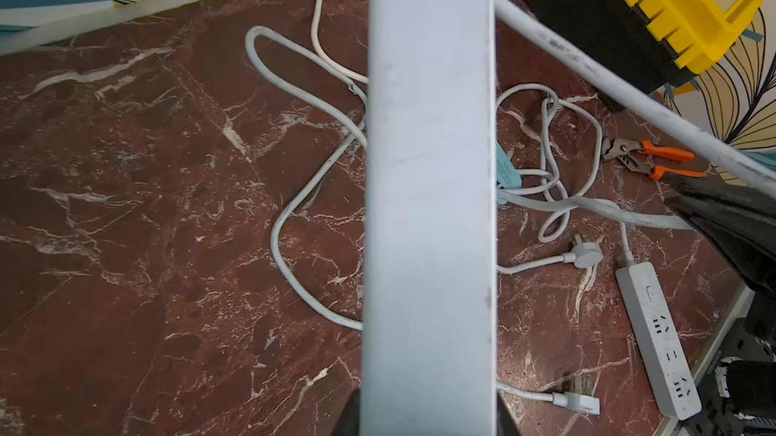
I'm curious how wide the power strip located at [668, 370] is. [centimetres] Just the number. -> 5.0
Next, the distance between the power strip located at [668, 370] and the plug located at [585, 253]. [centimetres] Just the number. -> 16.7
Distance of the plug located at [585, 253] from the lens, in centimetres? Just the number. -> 45.3
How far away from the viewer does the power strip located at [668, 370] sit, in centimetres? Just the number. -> 44.6
